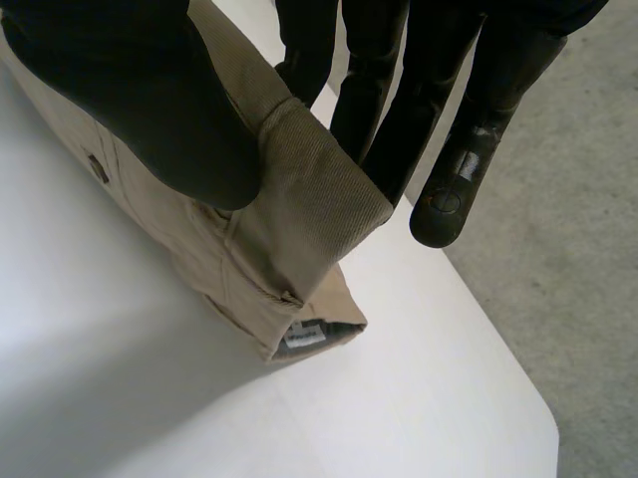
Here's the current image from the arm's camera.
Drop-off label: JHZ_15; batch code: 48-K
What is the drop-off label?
JHZ_15
In this picture, how far from the camera is pixel <583, 432>? A rough figure will do. Spell it out.
Twenty-seven inches
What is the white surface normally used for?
It is normally used as a tabletop for resting or working on things.
Tell me which of pixel <593, 434> and pixel <173, 378> sits nearer to the lens.
Pixel <173, 378>
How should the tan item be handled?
Grip a fold of it firmly but gently, and lift slowly so it doesn't slip or bunch up.
Depth check: is the grey floor at <588, 250> in front of pixel <374, 348> from the camera's point of view?
No
What's the depth of pixel <575, 447> in this frame? A rough figure will do. Spell it out.
Twenty-eight inches
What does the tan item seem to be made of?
It seems to be made of woven fabric, like cotton twill.
